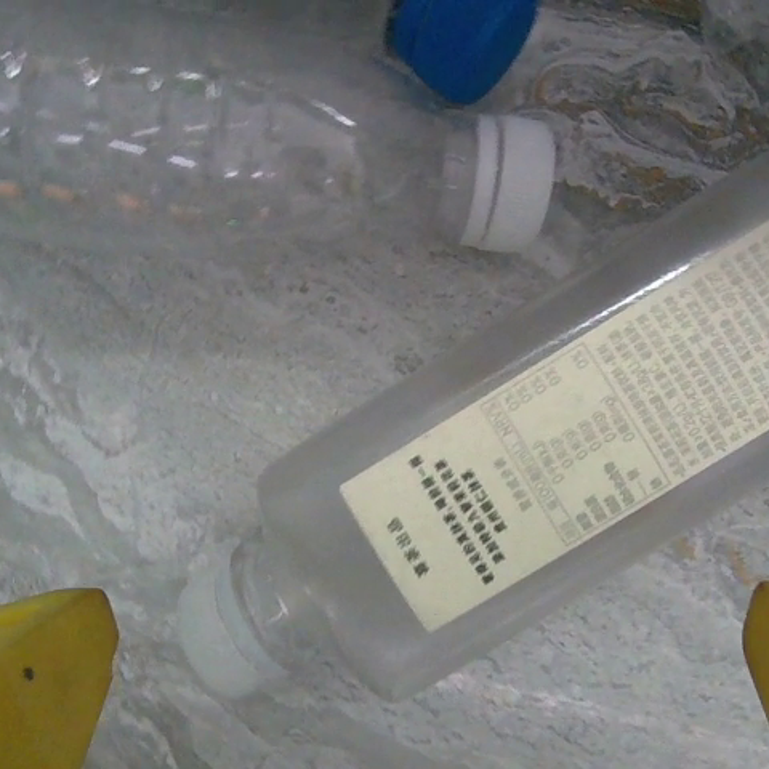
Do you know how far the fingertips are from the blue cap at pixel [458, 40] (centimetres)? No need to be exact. Estimated at 12 centimetres.
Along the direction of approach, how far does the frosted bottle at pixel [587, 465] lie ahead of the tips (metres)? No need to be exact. Something like 0.03 metres.
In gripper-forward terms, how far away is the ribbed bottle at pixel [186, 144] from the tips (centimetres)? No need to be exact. Approx. 7 centimetres.
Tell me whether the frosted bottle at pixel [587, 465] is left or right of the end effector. Right, no doubt.
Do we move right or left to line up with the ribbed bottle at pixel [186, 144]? Easy: left.
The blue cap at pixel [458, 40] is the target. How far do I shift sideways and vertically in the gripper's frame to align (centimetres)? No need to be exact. Move 1 centimetre to the right and 8 centimetres up.
